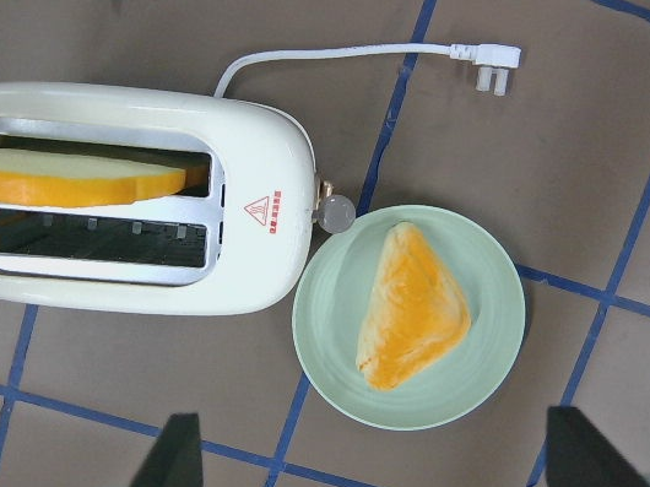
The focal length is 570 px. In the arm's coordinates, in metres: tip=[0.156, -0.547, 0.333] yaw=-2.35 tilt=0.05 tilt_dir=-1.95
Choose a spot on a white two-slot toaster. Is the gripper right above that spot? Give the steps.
White two-slot toaster: at (258, 271)
Spot straight below the gripper: (325, 250)
Offset right in the picture ~ -0.044 m
Offset up in the picture ~ 0.009 m, after correcting for the viewing angle (in raw pixels, the point is below the landing spot)
Picture right, in the arm's axes = (cos(yaw), sin(yaw)) = (cos(-2.35), sin(-2.35)) = (-0.703, -0.711)
Picture up, in the arm's axes = (-sin(yaw), cos(yaw)) = (0.711, -0.703)
Move = offset right * picture right + offset up * picture up = -0.044 * (-0.703, -0.711) + 0.009 * (0.711, -0.703) = (0.037, 0.025) m
Target = tip + move = (0.156, -0.547) + (0.037, 0.025) = (0.193, -0.522) m
Distance to move = sqrt(0.037**2 + 0.025**2) = 0.045 m
Lined up (within 0.02 m)? 0.045 >= 0.02, so no
